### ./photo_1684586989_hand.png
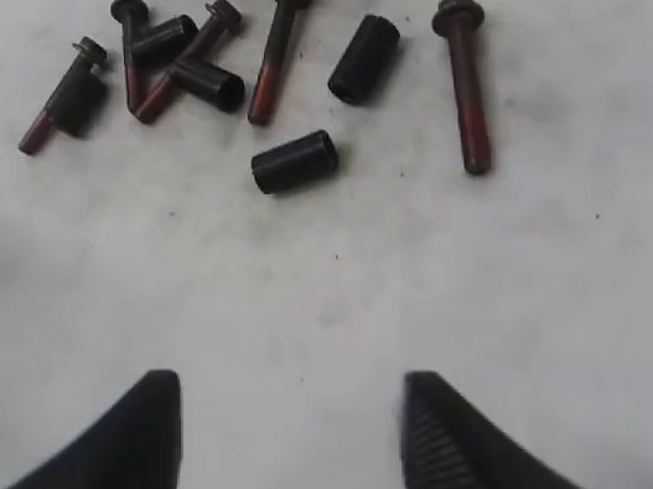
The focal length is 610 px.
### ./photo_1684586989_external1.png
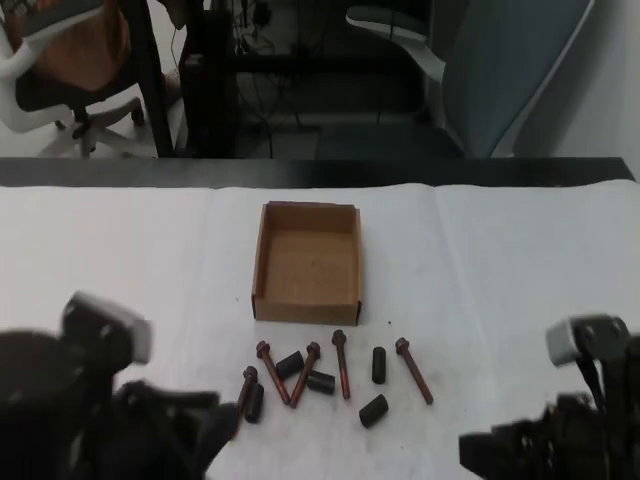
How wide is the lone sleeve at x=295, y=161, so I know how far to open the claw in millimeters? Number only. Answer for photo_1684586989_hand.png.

19

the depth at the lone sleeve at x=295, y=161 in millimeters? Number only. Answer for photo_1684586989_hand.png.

250

